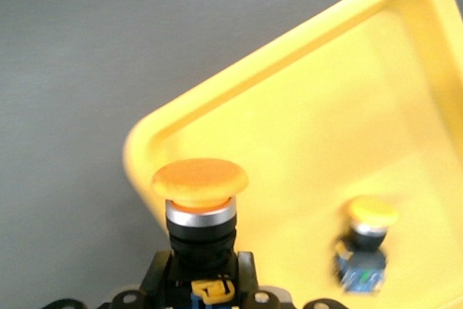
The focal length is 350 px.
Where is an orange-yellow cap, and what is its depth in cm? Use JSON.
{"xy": [196, 183], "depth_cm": 13.9}
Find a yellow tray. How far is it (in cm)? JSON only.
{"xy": [367, 101], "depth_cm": 28.5}
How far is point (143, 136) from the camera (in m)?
0.255
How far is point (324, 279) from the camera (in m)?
0.328
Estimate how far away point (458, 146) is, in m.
0.297
